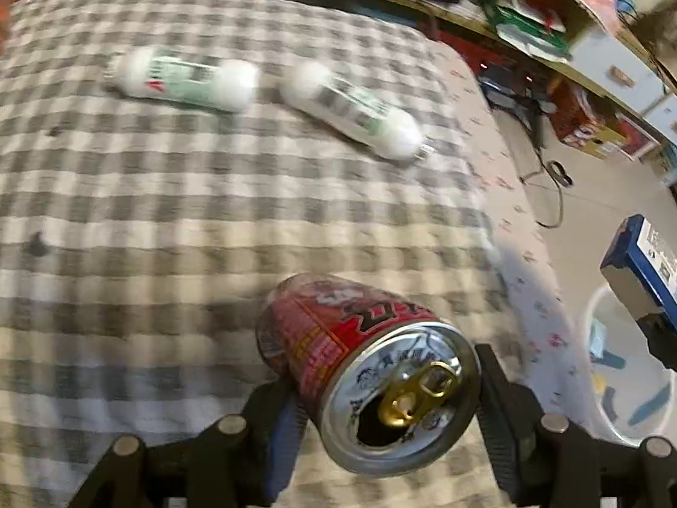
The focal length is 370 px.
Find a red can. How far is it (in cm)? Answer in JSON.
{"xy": [361, 351], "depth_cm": 8.4}
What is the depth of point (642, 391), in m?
0.36
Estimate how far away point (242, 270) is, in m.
0.20
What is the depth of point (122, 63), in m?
0.17
